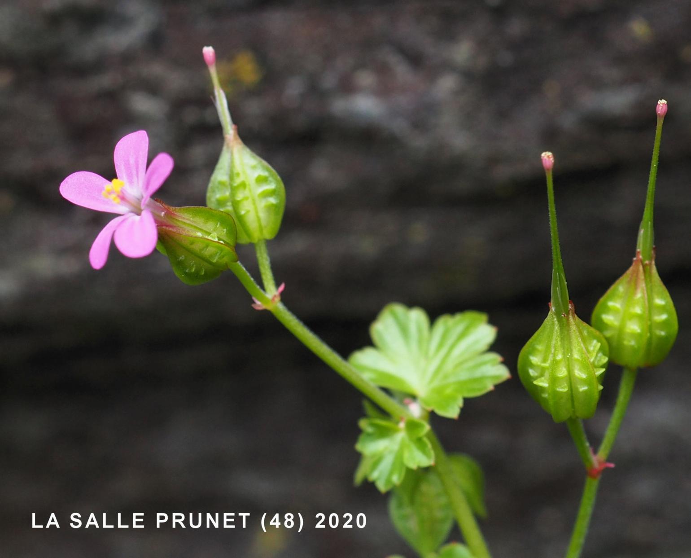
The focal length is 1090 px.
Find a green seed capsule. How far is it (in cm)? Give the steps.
Pixel: (563, 345)
Opposite edges: (548, 153), (569, 418)
Apparent span = sqrt((569 - 548)**2 + (418 - 153)**2) = 266 px
Actual span ~ 1.5 cm
Distance from the camera = focal length * actual span / apparent span = 1090 * 1.5 / 266 = 6.1 cm
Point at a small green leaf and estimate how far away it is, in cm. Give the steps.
Pixel: (432, 358)
Opposite edges: (351, 354), (507, 370)
Apparent span = sqrt((507 - 351)**2 + (370 - 354)**2) = 157 px
Actual span ~ 1.1 cm
Distance from the camera = focal length * actual span / apparent span = 1090 * 1.1 / 157 = 7.6 cm
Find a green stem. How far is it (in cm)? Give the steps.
Pixel: (320, 347)
Opposite edges: (230, 268), (407, 418)
Apparent span = sqrt((407 - 230)**2 + (418 - 268)**2) = 232 px
Actual span ~ 1.4 cm
Distance from the camera = focal length * actual span / apparent span = 1090 * 1.4 / 232 = 6.6 cm
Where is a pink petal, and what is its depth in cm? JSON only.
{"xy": [88, 192], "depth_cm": 6.5}
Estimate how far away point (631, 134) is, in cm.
8.9
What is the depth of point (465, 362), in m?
0.076
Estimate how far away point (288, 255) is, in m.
0.097
